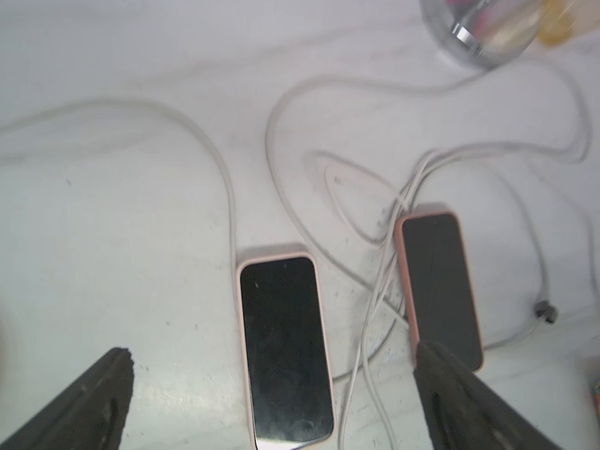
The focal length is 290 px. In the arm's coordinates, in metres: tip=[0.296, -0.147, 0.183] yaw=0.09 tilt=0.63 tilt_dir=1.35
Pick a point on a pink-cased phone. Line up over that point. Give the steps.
Pink-cased phone: at (298, 253)
Where the gripper would land: (219, 278)
Gap right in the picture: about 0.071 m
Gap up in the picture: about 0.021 m
Picture right, in the arm's axes = (cos(yaw), sin(yaw)) = (cos(0.09), sin(0.09)) = (0.996, 0.090)
Picture up, in the arm's axes = (-sin(yaw), cos(yaw)) = (-0.090, 0.996)
Move = gap right * picture right + gap up * picture up = 0.071 * (0.996, 0.090) + 0.021 * (-0.090, 0.996) = (0.069, 0.027) m
New position = tip + move = (0.296, -0.147) + (0.069, 0.027) = (0.365, -0.120) m
Length of the move = sqrt(0.069^2 + 0.027^2) = 0.074 m
Lined up already (within 0.02 m)? 0.074 >= 0.02, so no
